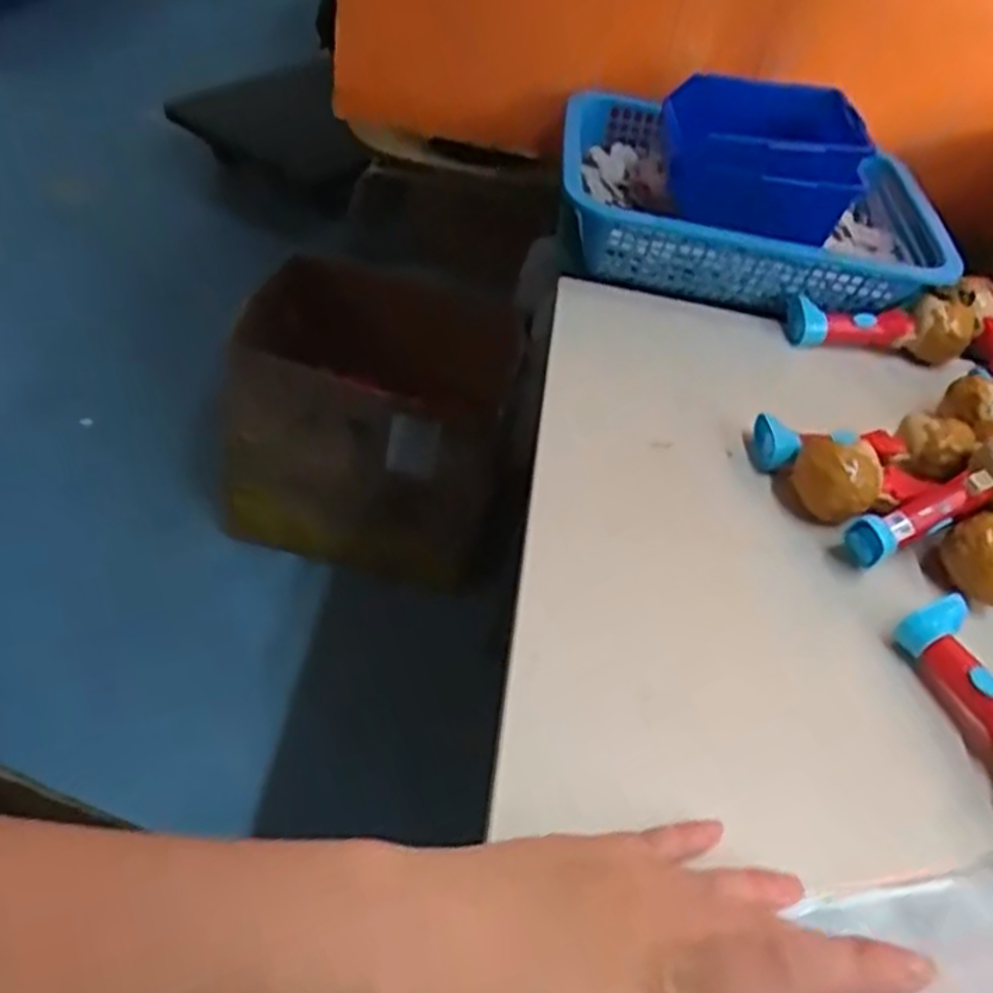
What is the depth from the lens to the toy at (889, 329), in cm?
62.3
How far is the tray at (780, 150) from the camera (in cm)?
64.4
